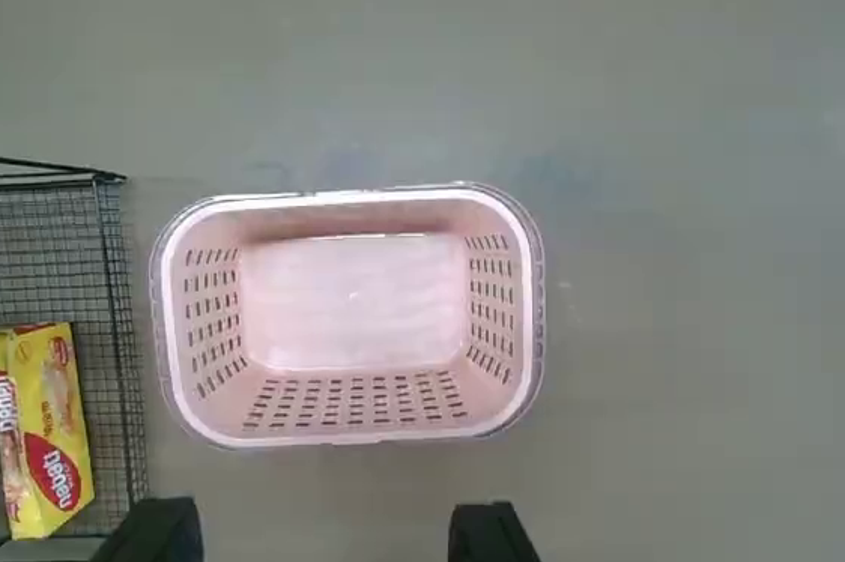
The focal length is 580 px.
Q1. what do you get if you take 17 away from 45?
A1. 45 minus 17 is 28.

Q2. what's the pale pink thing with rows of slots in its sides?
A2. it's an empty plastic basket.

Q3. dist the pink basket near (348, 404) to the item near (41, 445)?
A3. About 305 mm

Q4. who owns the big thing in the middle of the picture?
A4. can't tell from the photo

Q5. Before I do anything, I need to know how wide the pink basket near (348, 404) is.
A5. About 197 mm

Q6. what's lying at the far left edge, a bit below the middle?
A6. yellow and red nabati snack packaging

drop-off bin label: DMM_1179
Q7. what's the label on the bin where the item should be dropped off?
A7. the drop-off bin label is DMM_1179.

